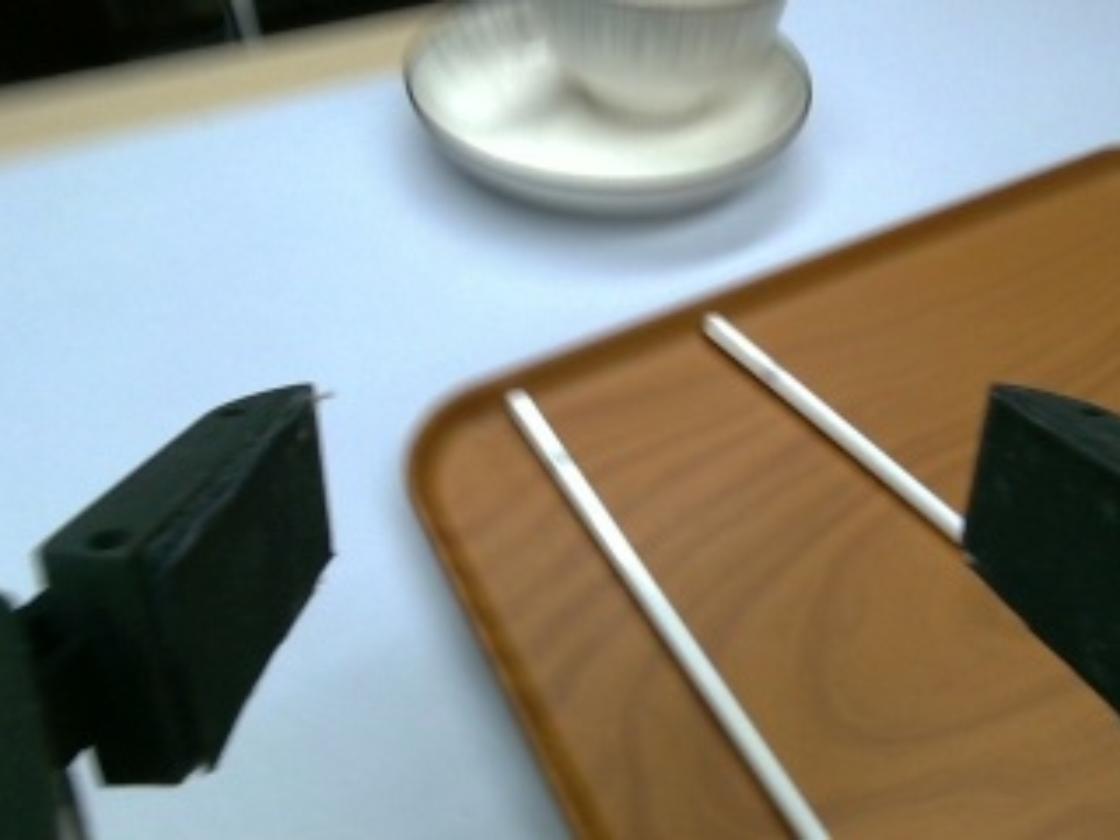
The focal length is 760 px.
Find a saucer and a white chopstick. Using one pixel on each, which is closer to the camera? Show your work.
Saucer: pixel (572, 155), depth ≈ 33.5 cm
White chopstick: pixel (726, 708), depth ≈ 19.2 cm
Depths: 19.2 < 33.5
Answer: white chopstick
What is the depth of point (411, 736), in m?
0.19
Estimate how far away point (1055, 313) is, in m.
0.29
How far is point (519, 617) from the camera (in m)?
0.20
